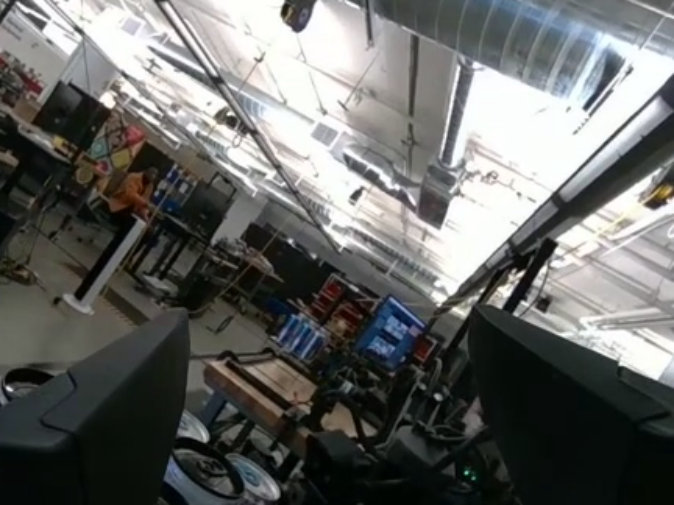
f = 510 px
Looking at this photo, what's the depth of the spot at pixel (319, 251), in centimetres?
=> ~586.7 centimetres.
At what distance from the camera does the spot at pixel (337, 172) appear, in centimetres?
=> ~580.6 centimetres.
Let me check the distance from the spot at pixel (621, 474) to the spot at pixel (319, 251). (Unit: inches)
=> ~228.6 inches.
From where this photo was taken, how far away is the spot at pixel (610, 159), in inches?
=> ~89.7 inches.
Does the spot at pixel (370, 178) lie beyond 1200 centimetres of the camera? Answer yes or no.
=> No.
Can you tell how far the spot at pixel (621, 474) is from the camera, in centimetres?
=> ~6.7 centimetres.
